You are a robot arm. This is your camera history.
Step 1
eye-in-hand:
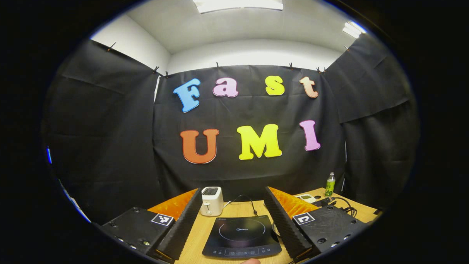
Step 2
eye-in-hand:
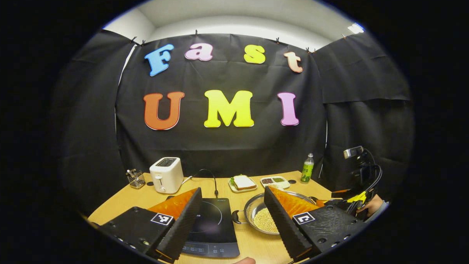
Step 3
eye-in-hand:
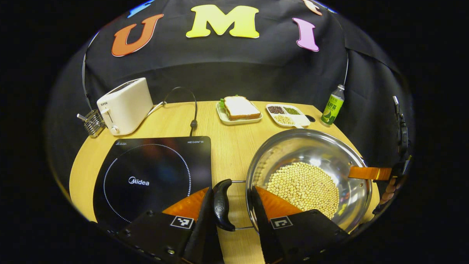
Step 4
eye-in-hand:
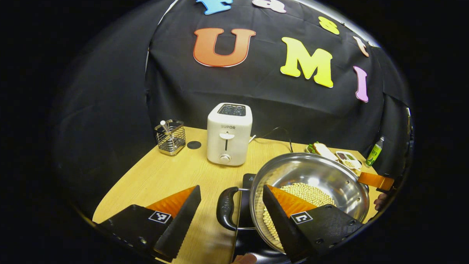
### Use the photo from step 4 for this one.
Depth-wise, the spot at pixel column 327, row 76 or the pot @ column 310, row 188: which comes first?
the pot @ column 310, row 188

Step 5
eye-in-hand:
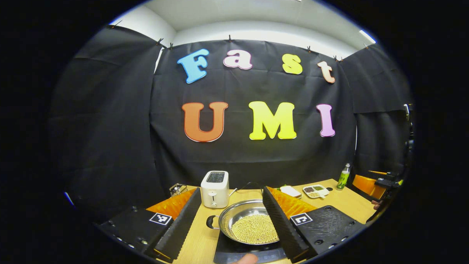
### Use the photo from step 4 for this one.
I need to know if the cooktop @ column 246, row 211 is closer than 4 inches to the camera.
no

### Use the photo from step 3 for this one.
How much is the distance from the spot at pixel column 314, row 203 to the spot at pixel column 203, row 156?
9.0 inches

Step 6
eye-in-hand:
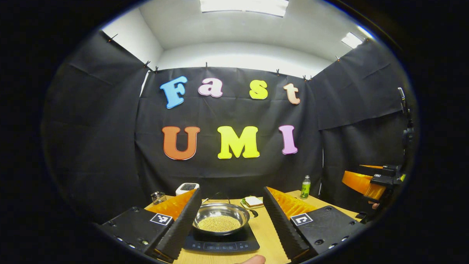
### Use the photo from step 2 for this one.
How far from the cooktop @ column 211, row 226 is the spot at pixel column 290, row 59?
54.9 inches

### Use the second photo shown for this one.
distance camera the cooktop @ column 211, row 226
10.3 inches

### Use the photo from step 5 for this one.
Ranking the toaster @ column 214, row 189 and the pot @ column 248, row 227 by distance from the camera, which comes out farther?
the toaster

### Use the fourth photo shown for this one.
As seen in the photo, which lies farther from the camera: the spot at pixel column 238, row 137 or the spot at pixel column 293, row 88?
the spot at pixel column 293, row 88

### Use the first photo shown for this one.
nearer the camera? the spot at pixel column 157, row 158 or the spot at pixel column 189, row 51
the spot at pixel column 157, row 158

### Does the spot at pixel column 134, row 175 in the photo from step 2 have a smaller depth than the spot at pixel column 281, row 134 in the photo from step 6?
yes

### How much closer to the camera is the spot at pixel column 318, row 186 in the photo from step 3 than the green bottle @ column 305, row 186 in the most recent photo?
18.0 inches

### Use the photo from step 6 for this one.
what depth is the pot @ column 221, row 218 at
17.0 inches

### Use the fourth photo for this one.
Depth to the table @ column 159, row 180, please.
9.5 inches

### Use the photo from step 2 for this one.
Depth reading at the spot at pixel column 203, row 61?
30.9 inches

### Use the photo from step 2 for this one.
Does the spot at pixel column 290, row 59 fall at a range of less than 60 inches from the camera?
yes

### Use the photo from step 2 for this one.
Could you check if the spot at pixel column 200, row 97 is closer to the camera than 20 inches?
no

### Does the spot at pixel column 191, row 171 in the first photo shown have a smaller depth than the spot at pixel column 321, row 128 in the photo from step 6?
yes

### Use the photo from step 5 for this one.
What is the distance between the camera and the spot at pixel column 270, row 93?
32.5 inches

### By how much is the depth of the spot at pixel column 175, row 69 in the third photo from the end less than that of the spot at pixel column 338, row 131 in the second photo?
10.6 inches

